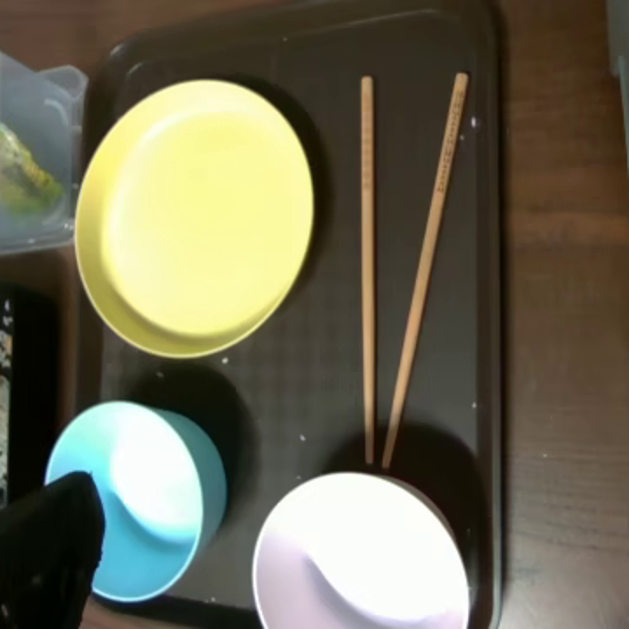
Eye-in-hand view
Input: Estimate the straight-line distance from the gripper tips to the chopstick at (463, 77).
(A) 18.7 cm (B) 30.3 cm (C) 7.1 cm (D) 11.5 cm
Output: B
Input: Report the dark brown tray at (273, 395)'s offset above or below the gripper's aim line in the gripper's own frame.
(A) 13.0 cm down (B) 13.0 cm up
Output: A
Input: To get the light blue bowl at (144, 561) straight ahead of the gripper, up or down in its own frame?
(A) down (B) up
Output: A
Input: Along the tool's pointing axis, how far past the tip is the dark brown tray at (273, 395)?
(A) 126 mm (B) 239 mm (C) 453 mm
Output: B
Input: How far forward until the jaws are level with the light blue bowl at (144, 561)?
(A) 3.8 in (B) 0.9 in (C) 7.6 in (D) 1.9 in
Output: C
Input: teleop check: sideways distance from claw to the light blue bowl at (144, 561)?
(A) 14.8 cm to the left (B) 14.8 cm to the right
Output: A
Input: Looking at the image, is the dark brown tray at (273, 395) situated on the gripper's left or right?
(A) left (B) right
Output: A
